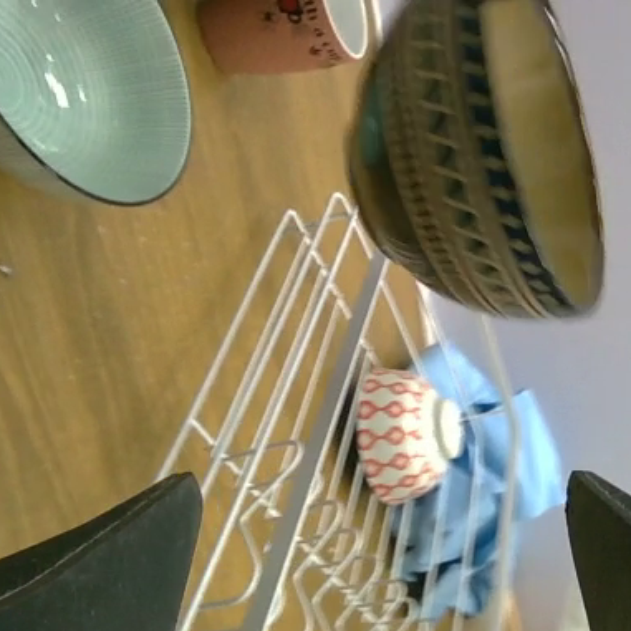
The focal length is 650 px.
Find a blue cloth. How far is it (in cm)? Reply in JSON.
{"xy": [466, 500], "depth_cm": 59.5}
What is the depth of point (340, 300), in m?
0.543
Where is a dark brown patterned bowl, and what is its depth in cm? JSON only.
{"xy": [471, 164], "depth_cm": 16.0}
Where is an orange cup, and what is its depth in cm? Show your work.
Pixel: (254, 37)
Edge pixels: (202, 37), (368, 37)
Span in pixels = 368 - 202 = 166 px
Physical span: about 10.2 cm
Distance = focal length * physical span / span in pixels = 650 * 10.2 / 166 = 39.9 cm
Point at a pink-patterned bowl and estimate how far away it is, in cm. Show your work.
Pixel: (408, 439)
Edge pixels: (407, 501), (412, 372)
Span in pixels = sqrt((412 - 407)^2 + (501 - 372)^2) = 129 px
Physical span: about 10.5 cm
Distance = focal length * physical span / span in pixels = 650 * 10.5 / 129 = 52.9 cm
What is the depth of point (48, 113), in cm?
26.8
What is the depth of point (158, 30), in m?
0.279
